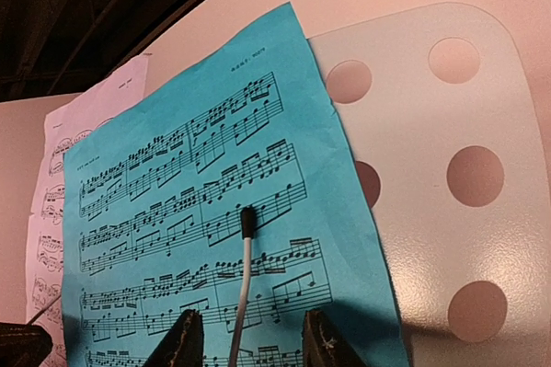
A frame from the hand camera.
Q1. How far forward along the gripper's pointing direction does the cyan sheet-music page at pixel column 243, row 131 sit relative to the gripper's fingertips (inches)? Answer in JSON.
A1. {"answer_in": 2.7}

Q2. For alignment with the cyan sheet-music page at pixel column 243, row 131, how should the TCP move sideways and vertically in the tool frame (inches)? Answer in JSON. Use signs: + is right and up.
A2. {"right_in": -0.2, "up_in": 1.6}

